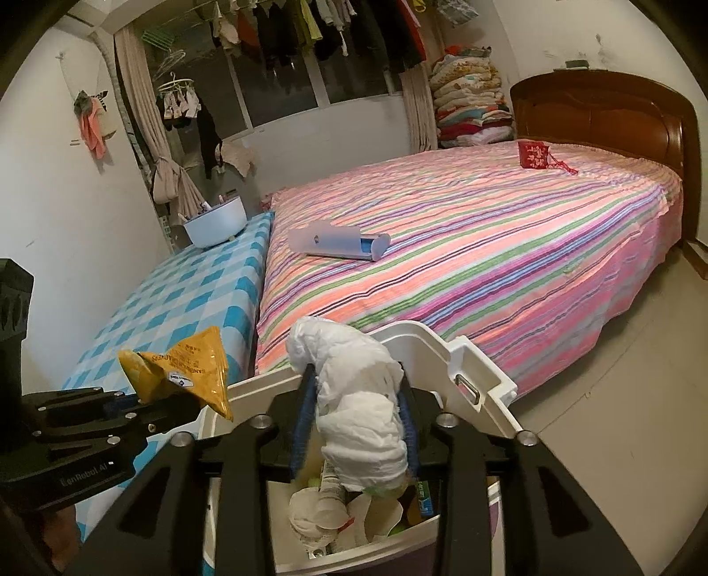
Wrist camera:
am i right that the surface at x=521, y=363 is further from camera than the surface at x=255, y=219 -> No
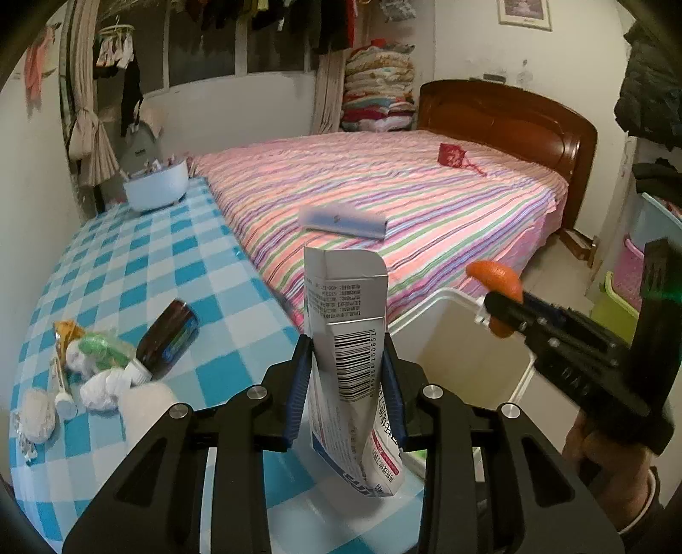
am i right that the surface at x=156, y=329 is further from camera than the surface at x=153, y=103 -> No
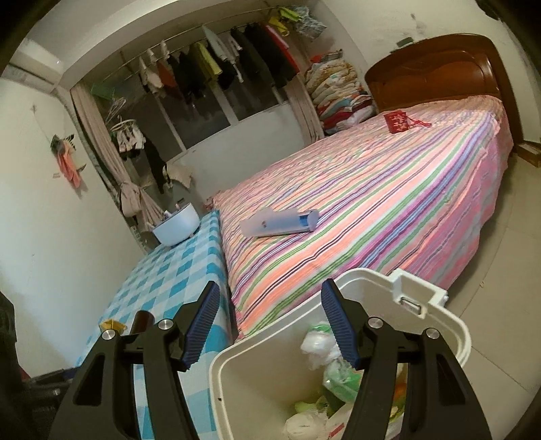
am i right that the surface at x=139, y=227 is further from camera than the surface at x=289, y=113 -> No
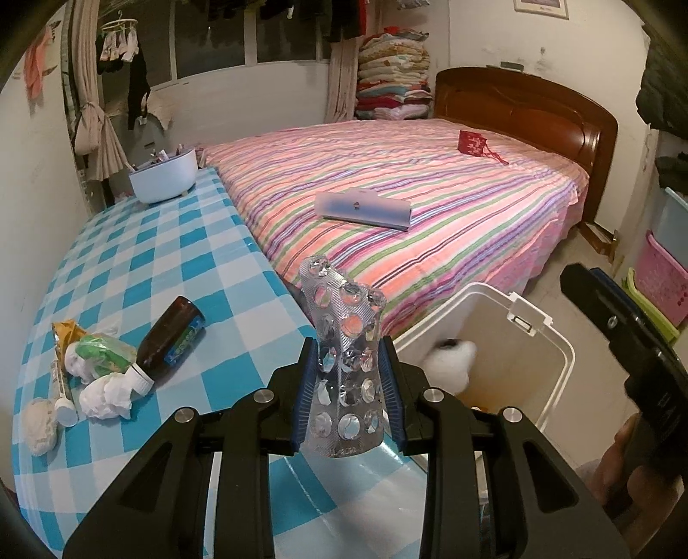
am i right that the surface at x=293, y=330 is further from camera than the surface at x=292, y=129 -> No
